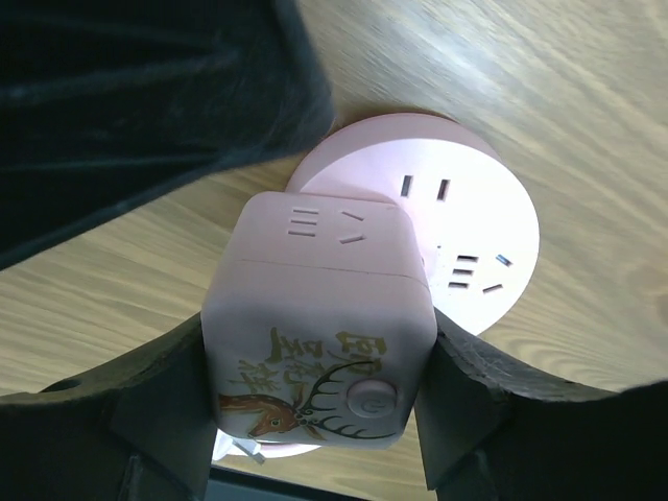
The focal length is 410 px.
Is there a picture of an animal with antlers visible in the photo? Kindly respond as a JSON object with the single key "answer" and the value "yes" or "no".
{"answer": "yes"}

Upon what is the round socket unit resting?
On a wood-grain surface.

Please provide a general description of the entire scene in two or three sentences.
Two black gripper fingers hold a pale pink, rounded cube with socket slots, a round button and a printed deer. Behind it, a round pink and white socket unit rests on a surface with a wood-grain pattern. A large dark object occupies the upper left of the view.

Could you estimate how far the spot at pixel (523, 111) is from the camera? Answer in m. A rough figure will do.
Around 0.16 m

